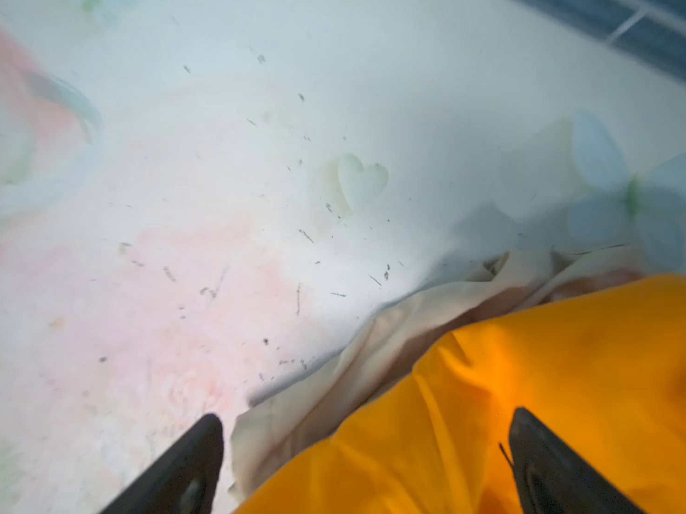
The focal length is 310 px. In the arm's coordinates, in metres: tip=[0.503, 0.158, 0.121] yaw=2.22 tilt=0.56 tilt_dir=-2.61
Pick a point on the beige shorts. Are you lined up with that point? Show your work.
Beige shorts: at (389, 343)
Spot straight below the gripper: (344, 352)
Offset right in the image ~ 0.025 m
Offset up in the image ~ 0.005 m
Image right, in the arm's axes = (cos(yaw), sin(yaw)) = (cos(2.22), sin(2.22)) = (-0.605, 0.797)
Image up, in the arm's axes = (-sin(yaw), cos(yaw)) = (-0.797, -0.605)
Move = offset right * image right + offset up * image up = 0.025 * (-0.605, 0.797) + 0.005 * (-0.797, -0.605) = (-0.019, 0.017) m
Goal = tip + move = (0.503, 0.158) + (-0.019, 0.017) = (0.484, 0.175) m
Distance to move = sqrt((-0.019)**2 + 0.017**2) = 0.025 m
Lined up (within 0.02 m)? 0.025 >= 0.02, so no
